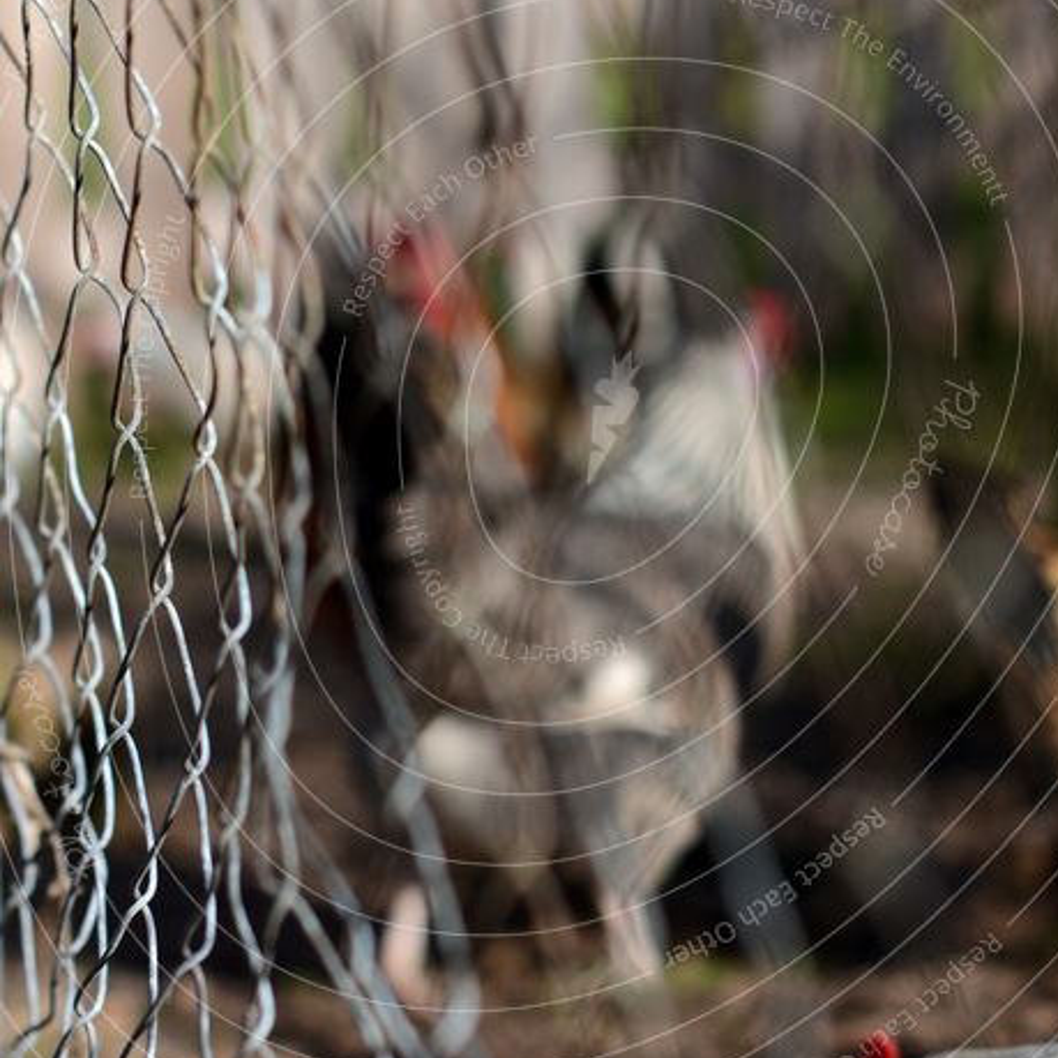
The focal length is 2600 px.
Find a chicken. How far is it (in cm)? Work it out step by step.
Pixel: (582, 609)
Endpoints: (609, 339), (623, 969)
Apparent size = sqrt((623 - 609)**2 + (969 - 339)**2) = 630 px
Physical size ~ 35.6 cm
Distance from the camera = focal length * physical size / apparent size = 2600 * 35.6 / 630 = 146.9 cm
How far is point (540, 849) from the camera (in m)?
1.491
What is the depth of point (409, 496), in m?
1.494
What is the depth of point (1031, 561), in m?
1.402
